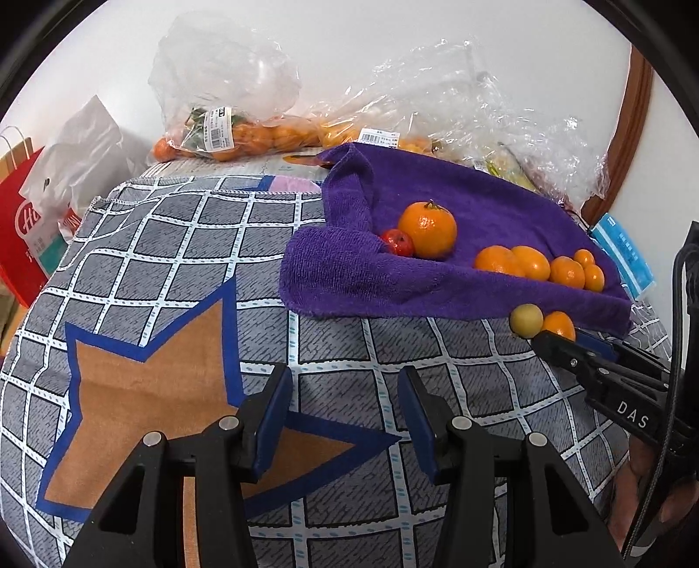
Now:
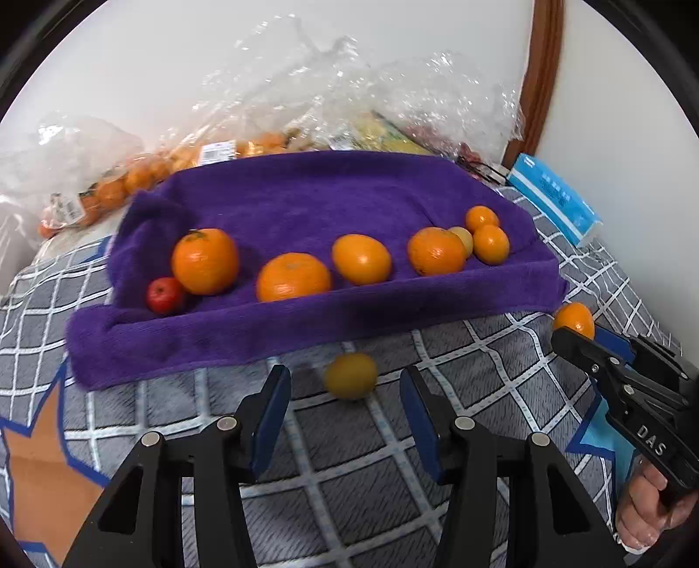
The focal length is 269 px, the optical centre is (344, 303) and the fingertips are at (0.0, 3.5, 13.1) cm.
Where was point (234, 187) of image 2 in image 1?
[406, 176]
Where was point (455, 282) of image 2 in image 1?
[582, 296]
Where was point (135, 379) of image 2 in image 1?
[366, 314]
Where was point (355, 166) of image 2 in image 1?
[494, 191]
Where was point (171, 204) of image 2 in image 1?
[371, 169]
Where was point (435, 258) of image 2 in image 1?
[569, 277]
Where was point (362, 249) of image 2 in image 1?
[533, 258]
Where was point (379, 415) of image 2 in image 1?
[550, 372]
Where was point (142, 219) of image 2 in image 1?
[351, 171]
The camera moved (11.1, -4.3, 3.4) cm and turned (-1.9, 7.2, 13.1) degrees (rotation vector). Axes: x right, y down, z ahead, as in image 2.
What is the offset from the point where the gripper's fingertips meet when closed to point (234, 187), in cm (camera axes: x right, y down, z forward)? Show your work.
In image 1: (406, 176)
Lens distortion: too large to triangulate
Depth by eye ≈ 23.7 cm
Right of the camera ≈ -11.1 cm
Down from the camera ≈ -11.7 cm
From the fingertips = (right, down, depth) - fingertips = (-11.1, -11.7, 23.7) - (0.0, 3.5, 13.1) = (-11.1, -15.2, 10.6) cm
Would closing now pinch that exact spot? no
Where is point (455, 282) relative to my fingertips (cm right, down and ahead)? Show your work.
In image 1: (582, 296)
Lens distortion: too large to triangulate
Depth by eye ≈ 14.3 cm
Right of the camera ≈ 6.2 cm
Down from the camera ≈ -1.2 cm
From the fingertips = (right, down, depth) - fingertips = (6.2, -1.2, 14.3) - (0.0, 3.5, 13.1) = (6.2, -4.7, 1.2) cm
Would closing now pinch that exact spot? no
